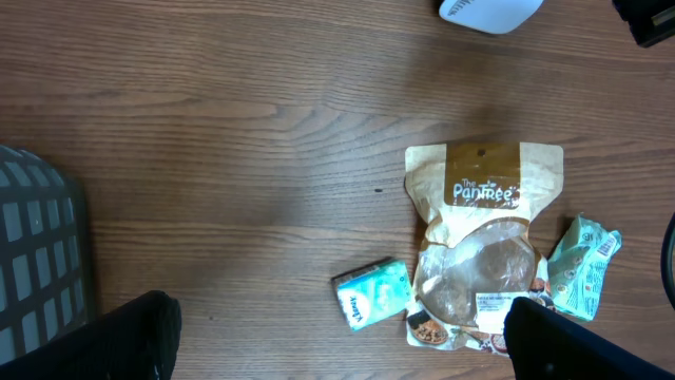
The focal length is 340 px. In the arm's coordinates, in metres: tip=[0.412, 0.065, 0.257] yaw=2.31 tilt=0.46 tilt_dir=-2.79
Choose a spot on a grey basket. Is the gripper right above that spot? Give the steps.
Grey basket: pixel (47, 307)
Spot straight below the gripper: (291, 214)
Offset right in the image: about -0.170 m
Offset up in the image: about -0.053 m
Image right, in the arm's axes = (cos(yaw), sin(yaw)) = (cos(2.31), sin(2.31)) = (-0.674, 0.739)
Image up, in the arm's axes = (-sin(yaw), cos(yaw)) = (-0.739, -0.674)
Move = offset right * image right + offset up * image up = -0.170 * (-0.674, 0.739) + (-0.053) * (-0.739, -0.674) = (0.154, -0.090) m
Goal = tip + move = (0.412, 0.065) + (0.154, -0.090) = (0.566, -0.025) m
Length of the move = sqrt(0.154^2 + (-0.090)^2) = 0.178 m
Lined up (within 0.02 m)? 0.178 >= 0.02, so no
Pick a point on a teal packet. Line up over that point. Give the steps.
Teal packet: pixel (586, 248)
Spot straight below the gripper: (291, 214)
Offset right in the image: about 0.338 m
Offset up in the image: about -0.039 m
Image right, in the arm's axes = (cos(yaw), sin(yaw)) = (cos(2.31), sin(2.31)) = (-0.674, 0.739)
Image up, in the arm's axes = (-sin(yaw), cos(yaw)) = (-0.739, -0.674)
Move = offset right * image right + offset up * image up = 0.338 * (-0.674, 0.739) + (-0.039) * (-0.739, -0.674) = (-0.199, 0.276) m
Goal = tip + move = (0.412, 0.065) + (-0.199, 0.276) = (0.213, 0.341) m
Length of the move = sqrt((-0.199)^2 + 0.276^2) = 0.340 m
Already lined up (within 0.02 m)? 0.340 >= 0.02, so no
